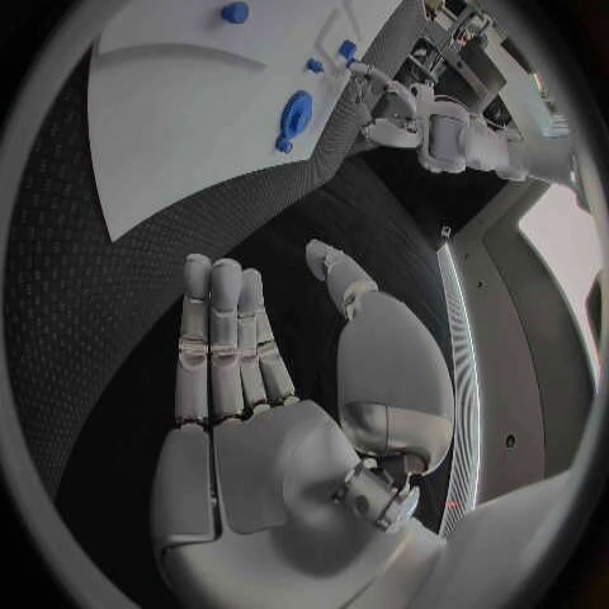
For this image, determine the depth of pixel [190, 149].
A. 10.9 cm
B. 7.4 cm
A
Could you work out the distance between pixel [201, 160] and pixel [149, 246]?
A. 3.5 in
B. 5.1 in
A
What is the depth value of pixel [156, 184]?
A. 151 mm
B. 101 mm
B
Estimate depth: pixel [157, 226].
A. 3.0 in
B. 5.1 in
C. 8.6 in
B
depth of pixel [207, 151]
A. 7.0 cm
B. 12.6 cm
B
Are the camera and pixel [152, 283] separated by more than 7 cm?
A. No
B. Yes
B
